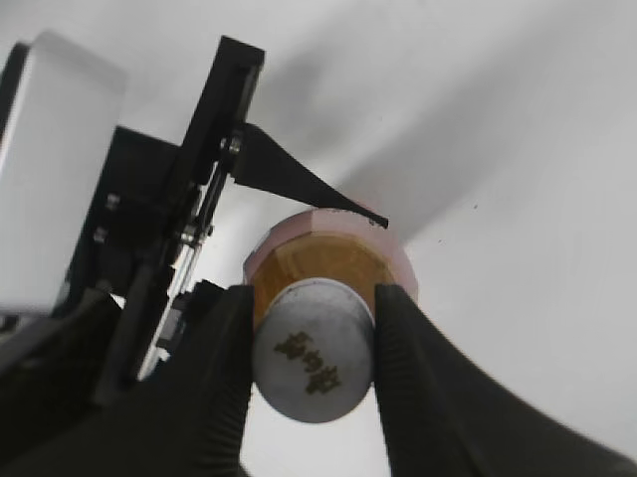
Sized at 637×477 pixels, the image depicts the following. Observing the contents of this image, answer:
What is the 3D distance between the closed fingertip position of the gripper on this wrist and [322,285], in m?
0.009

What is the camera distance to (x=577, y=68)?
32.1cm

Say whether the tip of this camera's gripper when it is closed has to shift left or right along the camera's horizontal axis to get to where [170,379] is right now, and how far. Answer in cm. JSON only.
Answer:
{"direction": "left", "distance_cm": 2.3}

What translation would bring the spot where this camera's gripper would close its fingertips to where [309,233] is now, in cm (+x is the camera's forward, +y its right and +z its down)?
(4.6, -0.3, -2.1)

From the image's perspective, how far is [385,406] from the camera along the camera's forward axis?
4.08 inches

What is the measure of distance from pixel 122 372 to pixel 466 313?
0.745 ft

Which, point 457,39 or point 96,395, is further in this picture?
point 457,39

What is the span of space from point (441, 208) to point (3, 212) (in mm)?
271

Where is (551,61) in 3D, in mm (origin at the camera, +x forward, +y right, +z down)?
(322, 151, -104)

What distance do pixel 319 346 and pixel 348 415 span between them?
0.257m

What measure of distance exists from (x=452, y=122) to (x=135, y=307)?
0.774 ft

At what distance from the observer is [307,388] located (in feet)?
0.379

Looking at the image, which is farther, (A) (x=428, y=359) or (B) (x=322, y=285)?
(B) (x=322, y=285)

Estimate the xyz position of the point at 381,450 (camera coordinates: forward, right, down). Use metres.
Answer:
(0.347, 0.043, 0.163)

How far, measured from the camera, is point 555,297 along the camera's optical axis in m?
0.335

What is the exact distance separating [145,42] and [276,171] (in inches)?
8.00

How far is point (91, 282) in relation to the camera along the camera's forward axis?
0.621 feet

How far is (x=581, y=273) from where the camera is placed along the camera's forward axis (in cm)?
33.2

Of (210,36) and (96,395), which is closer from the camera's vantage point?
(96,395)

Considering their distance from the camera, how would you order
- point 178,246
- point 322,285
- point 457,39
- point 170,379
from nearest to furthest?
1. point 170,379
2. point 322,285
3. point 178,246
4. point 457,39

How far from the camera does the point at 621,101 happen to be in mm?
320

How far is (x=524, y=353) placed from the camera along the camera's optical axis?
34.0cm

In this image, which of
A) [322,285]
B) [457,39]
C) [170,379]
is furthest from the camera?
[457,39]

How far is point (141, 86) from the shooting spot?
347 millimetres

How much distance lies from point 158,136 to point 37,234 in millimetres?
240

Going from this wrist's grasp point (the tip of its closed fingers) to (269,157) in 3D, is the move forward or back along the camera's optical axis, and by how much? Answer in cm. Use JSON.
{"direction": "forward", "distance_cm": 8.1}

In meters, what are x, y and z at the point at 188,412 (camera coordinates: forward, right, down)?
(0.069, -0.019, 0.027)
